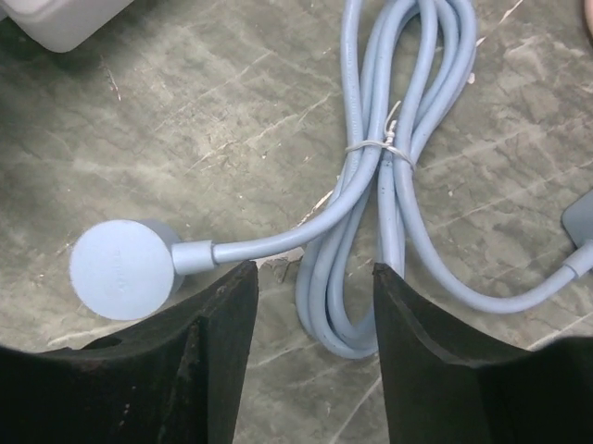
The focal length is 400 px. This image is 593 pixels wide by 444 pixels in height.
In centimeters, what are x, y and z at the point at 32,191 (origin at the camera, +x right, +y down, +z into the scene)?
(-11.1, -1.3, 17.9)

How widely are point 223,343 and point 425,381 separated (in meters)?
0.06

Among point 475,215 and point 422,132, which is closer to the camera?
point 422,132

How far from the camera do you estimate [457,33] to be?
185mm

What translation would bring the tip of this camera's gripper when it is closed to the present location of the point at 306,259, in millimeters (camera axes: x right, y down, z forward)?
(-2, -1, 34)

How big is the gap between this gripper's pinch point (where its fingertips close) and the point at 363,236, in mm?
50

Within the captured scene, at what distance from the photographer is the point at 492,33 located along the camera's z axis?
0.650 feet

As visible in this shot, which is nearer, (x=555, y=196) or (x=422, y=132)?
(x=422, y=132)

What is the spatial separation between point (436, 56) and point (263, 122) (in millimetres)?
93

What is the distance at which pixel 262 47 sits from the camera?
0.618ft

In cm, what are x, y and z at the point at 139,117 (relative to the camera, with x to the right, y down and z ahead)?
(-6.9, -4.6, 18.3)

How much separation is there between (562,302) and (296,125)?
0.17m

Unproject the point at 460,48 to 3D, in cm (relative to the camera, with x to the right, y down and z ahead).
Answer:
(7.7, -8.2, 18.2)

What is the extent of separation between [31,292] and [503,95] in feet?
0.78

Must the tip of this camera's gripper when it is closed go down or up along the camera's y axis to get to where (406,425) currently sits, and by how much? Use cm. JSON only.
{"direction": "down", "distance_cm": 2.2}

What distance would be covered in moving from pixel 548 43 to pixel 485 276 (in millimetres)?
128

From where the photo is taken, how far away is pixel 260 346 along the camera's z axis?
0.18m

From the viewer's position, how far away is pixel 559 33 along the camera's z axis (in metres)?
0.20

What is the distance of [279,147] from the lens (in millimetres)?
188

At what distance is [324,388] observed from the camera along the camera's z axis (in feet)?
0.61

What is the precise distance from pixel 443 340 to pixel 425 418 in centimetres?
1.7

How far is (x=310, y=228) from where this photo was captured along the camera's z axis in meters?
0.15

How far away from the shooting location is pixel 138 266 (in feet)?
0.48

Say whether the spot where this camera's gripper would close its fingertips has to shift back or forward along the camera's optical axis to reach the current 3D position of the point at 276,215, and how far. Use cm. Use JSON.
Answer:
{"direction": "forward", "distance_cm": 3.8}

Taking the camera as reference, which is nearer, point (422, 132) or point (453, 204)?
point (422, 132)
